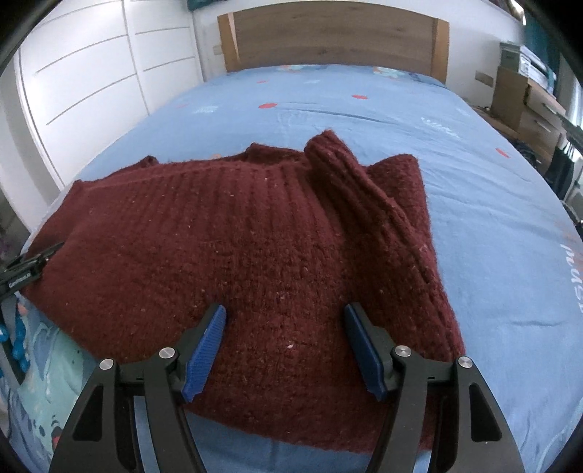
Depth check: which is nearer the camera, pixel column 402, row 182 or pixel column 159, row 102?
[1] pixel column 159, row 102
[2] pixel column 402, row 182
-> 2
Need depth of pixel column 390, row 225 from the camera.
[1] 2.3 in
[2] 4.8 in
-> 2
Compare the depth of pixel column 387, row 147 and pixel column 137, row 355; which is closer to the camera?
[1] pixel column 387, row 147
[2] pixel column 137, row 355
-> 2
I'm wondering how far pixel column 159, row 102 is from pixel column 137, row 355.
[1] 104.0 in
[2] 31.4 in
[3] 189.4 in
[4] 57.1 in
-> 4
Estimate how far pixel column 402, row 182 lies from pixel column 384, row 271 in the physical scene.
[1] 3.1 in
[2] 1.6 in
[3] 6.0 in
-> 1
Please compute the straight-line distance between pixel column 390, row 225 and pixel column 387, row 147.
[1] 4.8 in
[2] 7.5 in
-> 2
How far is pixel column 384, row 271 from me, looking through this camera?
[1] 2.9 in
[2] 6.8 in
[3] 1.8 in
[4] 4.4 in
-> 4
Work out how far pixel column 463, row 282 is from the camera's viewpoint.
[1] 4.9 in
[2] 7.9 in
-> 1
